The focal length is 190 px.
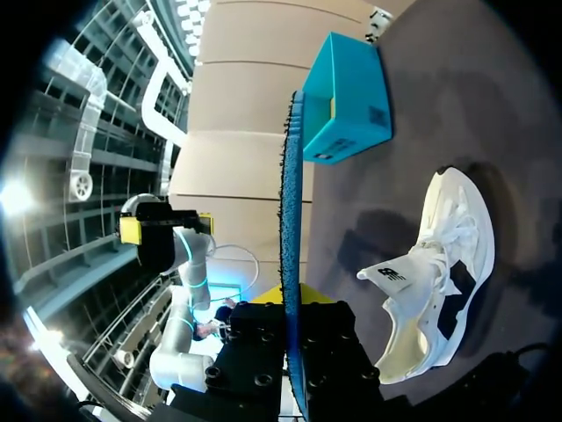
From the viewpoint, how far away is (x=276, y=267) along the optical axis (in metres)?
1.986

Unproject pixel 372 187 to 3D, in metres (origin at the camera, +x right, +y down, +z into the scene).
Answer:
(0.193, -0.070, 0.417)

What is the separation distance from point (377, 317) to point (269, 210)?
4.609 feet

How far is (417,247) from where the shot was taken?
0.551 ft

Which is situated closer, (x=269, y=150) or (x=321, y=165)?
(x=321, y=165)

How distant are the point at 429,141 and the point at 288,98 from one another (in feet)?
5.851

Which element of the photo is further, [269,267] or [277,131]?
[269,267]

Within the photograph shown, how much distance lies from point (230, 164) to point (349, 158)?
4.412 feet

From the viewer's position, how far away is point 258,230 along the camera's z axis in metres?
1.741

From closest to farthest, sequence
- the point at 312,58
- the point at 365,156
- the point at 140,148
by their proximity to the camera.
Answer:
the point at 365,156 → the point at 312,58 → the point at 140,148

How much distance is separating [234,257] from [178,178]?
0.993 metres

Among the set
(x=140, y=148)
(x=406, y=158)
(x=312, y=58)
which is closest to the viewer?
(x=406, y=158)

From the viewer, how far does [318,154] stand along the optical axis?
1.806 ft

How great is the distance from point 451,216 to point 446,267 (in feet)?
0.173

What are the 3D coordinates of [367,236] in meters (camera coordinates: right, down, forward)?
(0.184, 0.048, 0.431)

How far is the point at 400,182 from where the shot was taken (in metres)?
0.317

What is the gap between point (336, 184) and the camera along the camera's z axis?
0.625m

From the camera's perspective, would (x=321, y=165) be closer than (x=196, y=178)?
Yes

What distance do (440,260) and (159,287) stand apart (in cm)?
797.2

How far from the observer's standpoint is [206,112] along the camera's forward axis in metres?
1.550

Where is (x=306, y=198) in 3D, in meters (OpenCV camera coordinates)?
(0.119, -0.168, 1.698)

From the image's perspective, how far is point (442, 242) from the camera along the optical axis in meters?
0.141

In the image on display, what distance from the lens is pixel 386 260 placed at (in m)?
0.350
